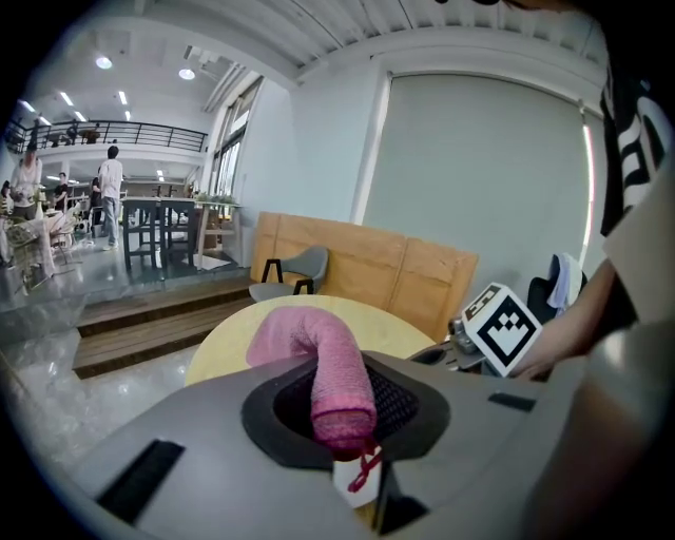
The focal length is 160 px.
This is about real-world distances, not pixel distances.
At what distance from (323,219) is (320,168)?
49.0 cm

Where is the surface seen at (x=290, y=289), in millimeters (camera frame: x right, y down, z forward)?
(-380, 156, 1209)

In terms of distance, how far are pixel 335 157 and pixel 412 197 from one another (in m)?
0.690

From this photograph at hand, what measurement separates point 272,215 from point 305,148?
75.1 centimetres

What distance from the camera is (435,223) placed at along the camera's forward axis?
0.967 metres

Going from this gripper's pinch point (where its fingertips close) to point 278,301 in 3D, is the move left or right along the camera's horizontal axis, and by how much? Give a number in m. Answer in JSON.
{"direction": "left", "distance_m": 0.196}

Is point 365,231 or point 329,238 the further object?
point 329,238

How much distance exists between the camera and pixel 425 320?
2.843 feet

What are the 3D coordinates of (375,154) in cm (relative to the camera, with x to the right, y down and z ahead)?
(29.5, -92.5, 109.2)

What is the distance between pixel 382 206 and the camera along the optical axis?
1.150m

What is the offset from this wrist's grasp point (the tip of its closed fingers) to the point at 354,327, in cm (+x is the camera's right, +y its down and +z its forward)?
(3.7, 11.1, 32.3)

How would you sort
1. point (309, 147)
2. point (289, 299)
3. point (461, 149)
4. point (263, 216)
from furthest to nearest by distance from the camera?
point (263, 216) > point (309, 147) > point (461, 149) > point (289, 299)

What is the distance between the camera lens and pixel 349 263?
3.671 feet

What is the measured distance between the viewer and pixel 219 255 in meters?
2.063

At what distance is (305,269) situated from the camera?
1.257 meters

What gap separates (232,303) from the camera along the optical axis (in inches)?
55.11

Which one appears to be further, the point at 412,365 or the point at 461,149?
the point at 461,149

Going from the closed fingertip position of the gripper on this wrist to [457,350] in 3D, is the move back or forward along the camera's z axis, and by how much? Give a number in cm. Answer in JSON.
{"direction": "forward", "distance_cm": 4.4}

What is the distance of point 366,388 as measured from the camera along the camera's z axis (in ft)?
0.215

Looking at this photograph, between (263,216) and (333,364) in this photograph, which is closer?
(333,364)

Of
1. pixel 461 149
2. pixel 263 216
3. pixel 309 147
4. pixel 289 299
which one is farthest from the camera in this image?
pixel 263 216

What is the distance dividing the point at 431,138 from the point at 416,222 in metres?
0.662

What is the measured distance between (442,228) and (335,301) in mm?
899

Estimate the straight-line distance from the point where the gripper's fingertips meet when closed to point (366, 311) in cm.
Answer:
44.2

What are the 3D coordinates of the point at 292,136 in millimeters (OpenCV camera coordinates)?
(-498, -1433, 1373)

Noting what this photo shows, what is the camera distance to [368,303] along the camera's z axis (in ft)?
3.513

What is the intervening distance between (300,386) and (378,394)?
41 mm
